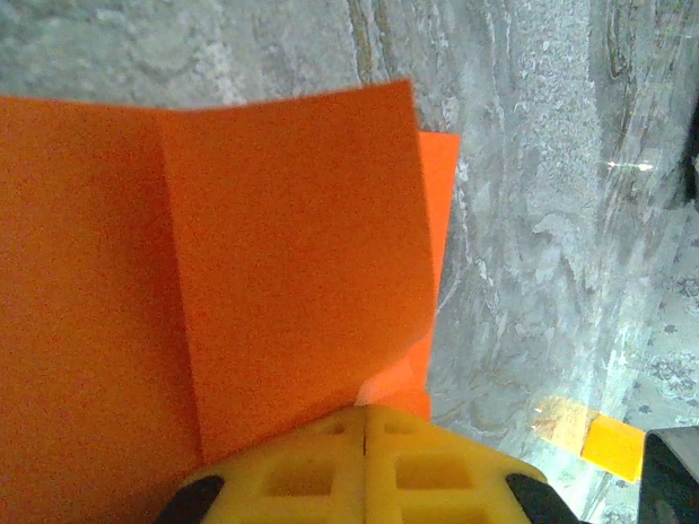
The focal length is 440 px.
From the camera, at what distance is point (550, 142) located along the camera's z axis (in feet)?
0.452

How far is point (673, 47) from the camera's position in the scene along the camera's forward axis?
9.06 inches

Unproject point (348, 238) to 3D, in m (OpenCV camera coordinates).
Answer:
(0.000, -0.004, 0.072)

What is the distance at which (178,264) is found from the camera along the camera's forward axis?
55 mm

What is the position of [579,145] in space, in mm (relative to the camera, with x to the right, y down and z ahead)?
(83, -42, 158)

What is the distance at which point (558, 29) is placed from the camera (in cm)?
12.1

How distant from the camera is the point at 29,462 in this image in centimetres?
4.8

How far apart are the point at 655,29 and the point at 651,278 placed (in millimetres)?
269

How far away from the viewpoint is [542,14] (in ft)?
0.367

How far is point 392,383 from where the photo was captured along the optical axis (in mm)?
98

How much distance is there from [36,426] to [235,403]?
0.083 ft

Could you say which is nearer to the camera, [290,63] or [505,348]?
[290,63]

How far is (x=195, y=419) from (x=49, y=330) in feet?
0.080

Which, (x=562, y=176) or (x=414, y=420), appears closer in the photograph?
(x=414, y=420)

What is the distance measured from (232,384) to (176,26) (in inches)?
1.85

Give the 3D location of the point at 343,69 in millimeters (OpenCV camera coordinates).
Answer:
(-1, -30, 68)

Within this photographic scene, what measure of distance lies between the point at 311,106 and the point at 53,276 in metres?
0.037

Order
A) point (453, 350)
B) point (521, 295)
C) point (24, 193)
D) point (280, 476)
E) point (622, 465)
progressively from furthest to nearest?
point (622, 465)
point (521, 295)
point (453, 350)
point (280, 476)
point (24, 193)

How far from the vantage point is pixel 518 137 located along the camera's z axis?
119 millimetres

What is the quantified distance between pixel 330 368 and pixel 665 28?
0.239m

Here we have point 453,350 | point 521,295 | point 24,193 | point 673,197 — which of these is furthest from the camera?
point 673,197

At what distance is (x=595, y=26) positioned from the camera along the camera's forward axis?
0.141 meters

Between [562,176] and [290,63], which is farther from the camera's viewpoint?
[562,176]
